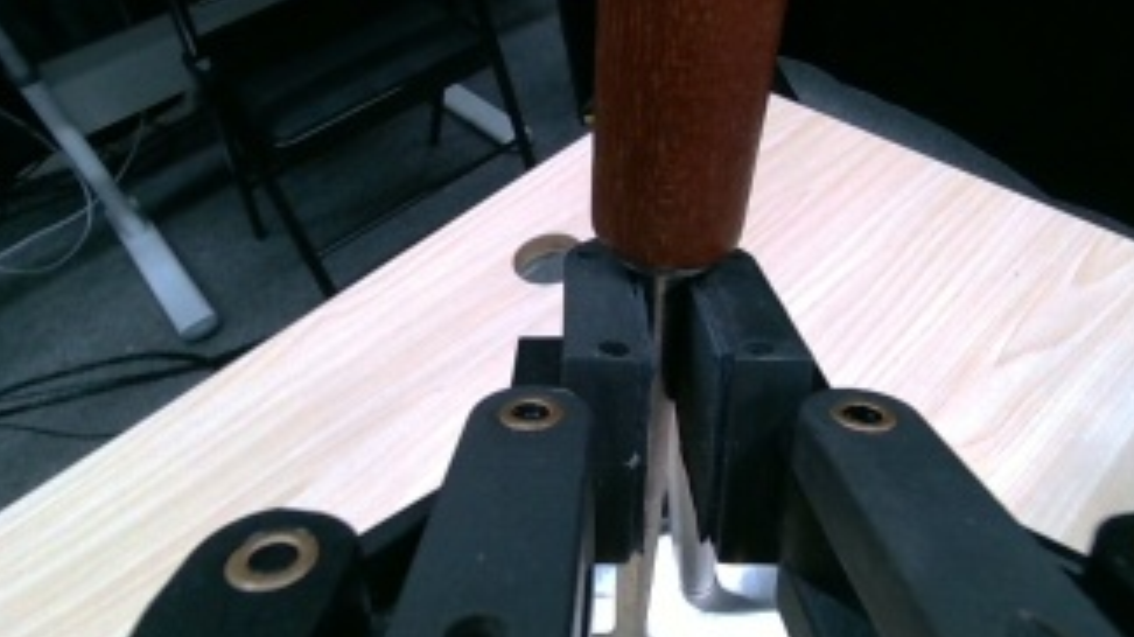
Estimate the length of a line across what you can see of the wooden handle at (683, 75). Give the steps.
Actual span ≈ 2.0 cm
Edges: (599, 73), (771, 78)
Apparent span = √((771 - 599)² + (78 - 73)²) = 172 px
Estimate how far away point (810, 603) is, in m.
0.077
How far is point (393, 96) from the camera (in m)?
1.143
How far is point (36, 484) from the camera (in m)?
1.250
